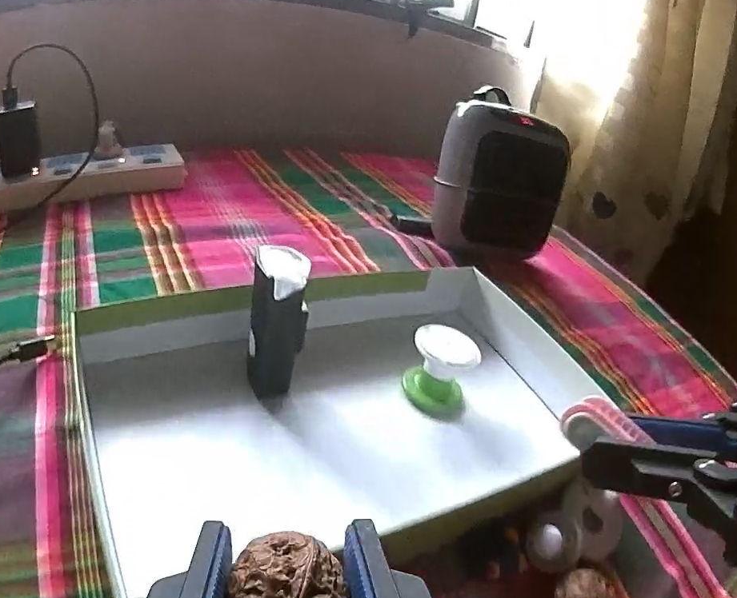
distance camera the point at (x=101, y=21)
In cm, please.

Roughly 44.7 centimetres.

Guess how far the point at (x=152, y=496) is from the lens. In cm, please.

Roughly 16.5 centimetres.

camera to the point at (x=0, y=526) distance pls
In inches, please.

Roughly 5.3 inches.

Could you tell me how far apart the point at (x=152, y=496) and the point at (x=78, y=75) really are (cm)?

Roughly 51.8 centimetres.

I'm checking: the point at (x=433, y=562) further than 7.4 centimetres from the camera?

Yep.

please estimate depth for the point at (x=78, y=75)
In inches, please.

Roughly 18.2 inches.

